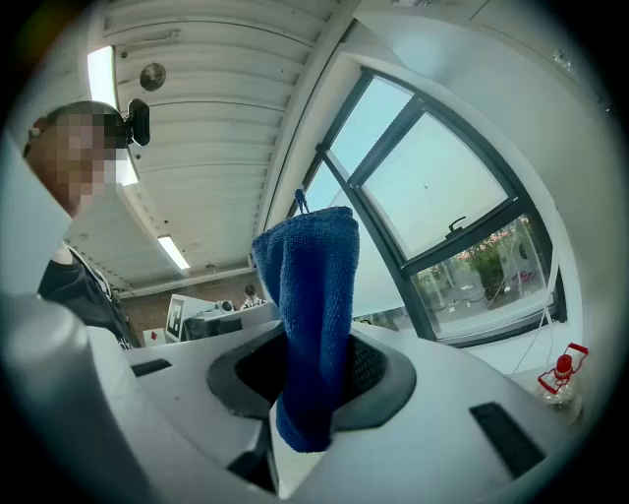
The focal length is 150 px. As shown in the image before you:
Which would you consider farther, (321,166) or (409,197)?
(321,166)

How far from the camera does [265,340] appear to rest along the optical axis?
0.071 m

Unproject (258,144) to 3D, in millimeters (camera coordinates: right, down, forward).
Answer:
(-663, -1230, 1486)

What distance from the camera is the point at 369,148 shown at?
104.0 cm

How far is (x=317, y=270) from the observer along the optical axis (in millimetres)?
80

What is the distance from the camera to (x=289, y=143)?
1.425 m

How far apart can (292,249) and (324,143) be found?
1.762 metres

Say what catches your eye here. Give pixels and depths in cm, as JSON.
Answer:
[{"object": "dark blue terry cloth", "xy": [313, 314], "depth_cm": 7.7}]

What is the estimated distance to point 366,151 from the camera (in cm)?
107.2

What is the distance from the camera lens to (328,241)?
7.9 centimetres

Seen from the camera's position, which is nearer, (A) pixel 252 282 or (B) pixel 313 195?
(B) pixel 313 195

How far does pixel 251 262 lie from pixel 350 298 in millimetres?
4307

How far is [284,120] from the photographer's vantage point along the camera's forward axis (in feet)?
4.147

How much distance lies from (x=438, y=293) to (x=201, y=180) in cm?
272.3

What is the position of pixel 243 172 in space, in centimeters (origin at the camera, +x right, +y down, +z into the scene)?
(-95.5, -100.5, 174.1)

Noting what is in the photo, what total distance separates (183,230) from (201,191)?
969 mm

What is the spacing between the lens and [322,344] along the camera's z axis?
75mm

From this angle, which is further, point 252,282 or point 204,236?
point 252,282
